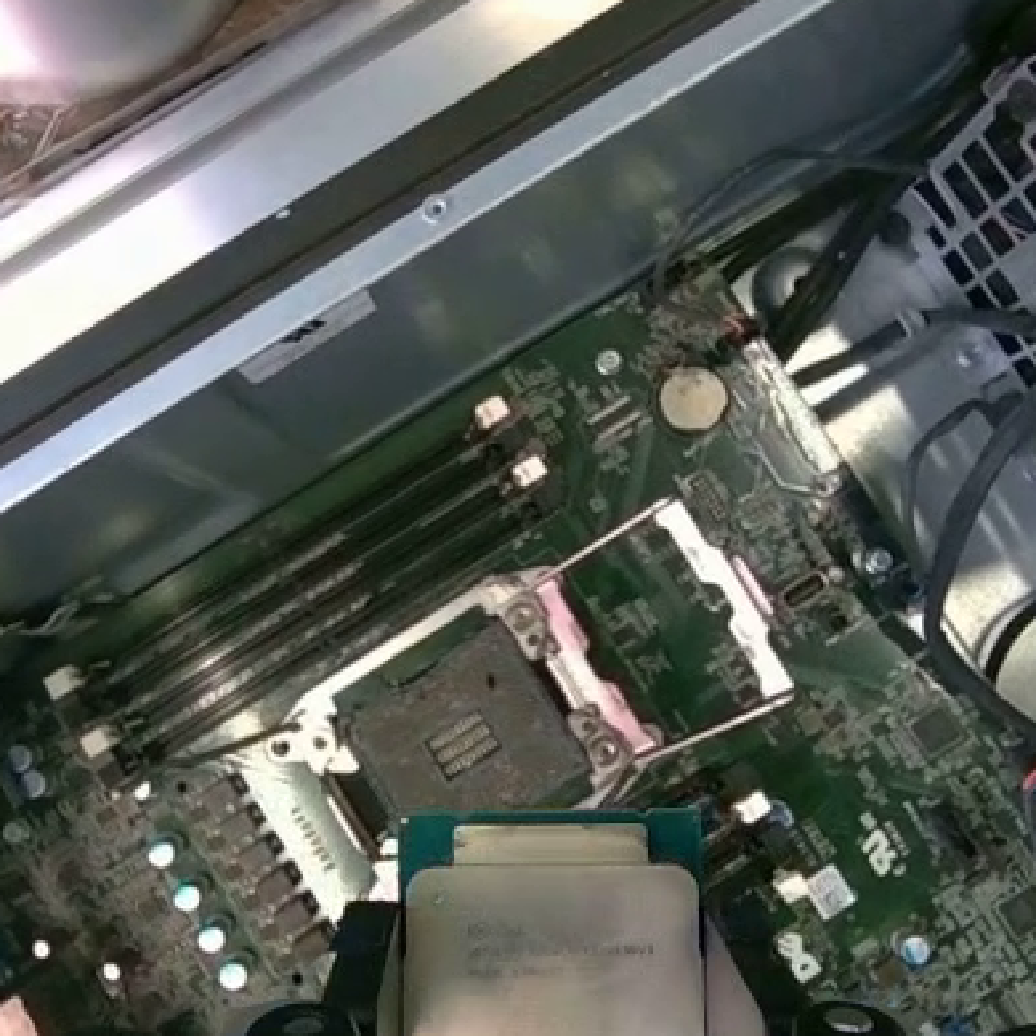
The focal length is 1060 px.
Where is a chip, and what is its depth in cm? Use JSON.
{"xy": [463, 739], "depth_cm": 31.3}
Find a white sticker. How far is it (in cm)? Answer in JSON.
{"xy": [830, 893], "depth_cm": 31.0}
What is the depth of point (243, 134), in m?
0.355
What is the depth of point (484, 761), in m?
0.312
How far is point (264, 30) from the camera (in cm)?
34.7
